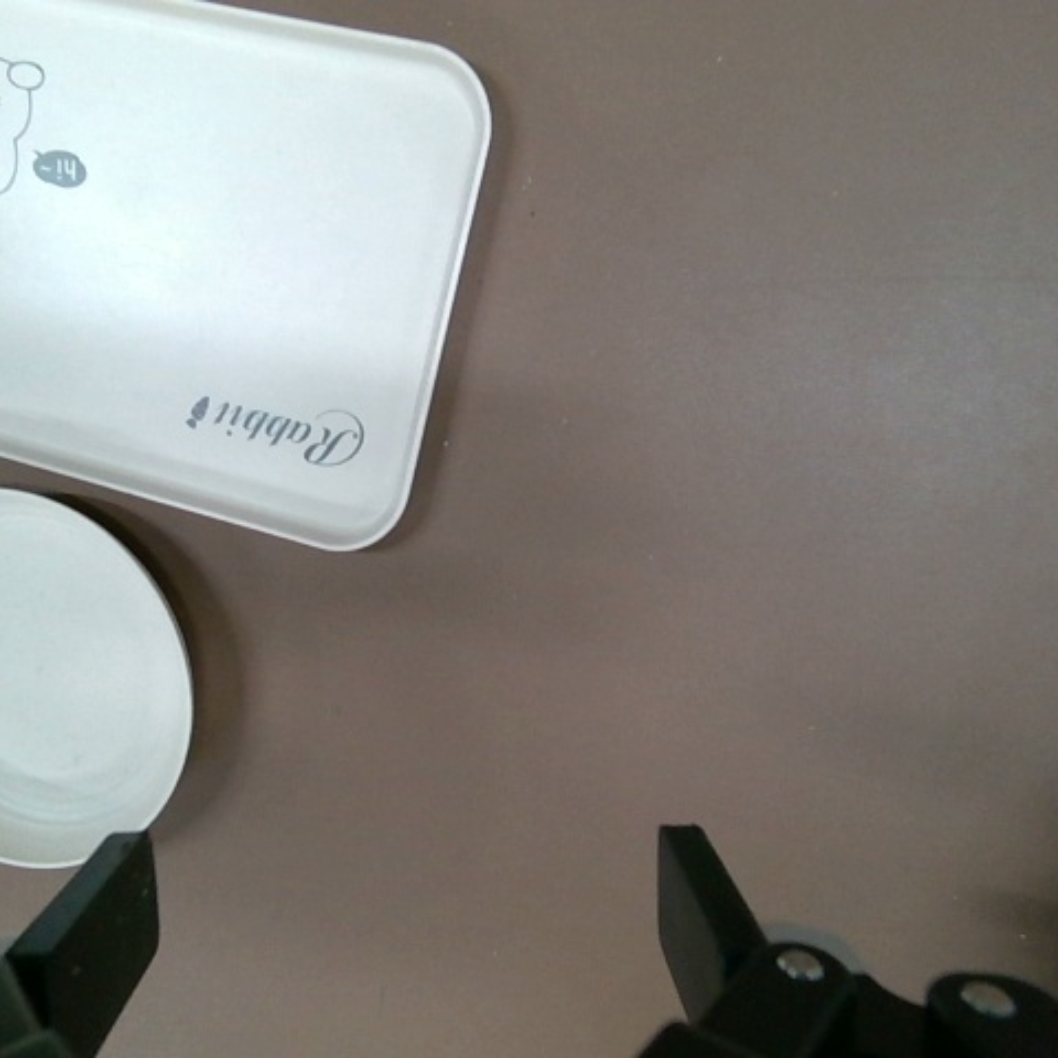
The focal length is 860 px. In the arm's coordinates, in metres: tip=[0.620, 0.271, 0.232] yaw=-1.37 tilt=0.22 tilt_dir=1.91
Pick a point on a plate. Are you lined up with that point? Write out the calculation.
Plate: at (157, 232)
Spot straight below the gripper: (545, 590)
Error right in the picture ≈ -0.181 m
Error up in the picture ≈ 0.165 m
Picture right, in the arm's axes = (cos(yaw), sin(yaw)) = (cos(-1.37), sin(-1.37)) = (0.199, -0.980)
Picture up, in the arm's axes = (-sin(yaw), cos(yaw)) = (0.980, 0.199)
Move = error right × picture right + error up × picture up = -0.181 × (0.199, -0.980) + 0.165 × (0.980, 0.199) = (0.126, 0.210) m
New position = tip + move = (0.620, 0.271) + (0.126, 0.210) = (0.746, 0.481) m
Distance to move = √(0.126² + 0.210²) = 0.245 m
Lined up (within 0.02 m)? 0.245 ≥ 0.02, so no
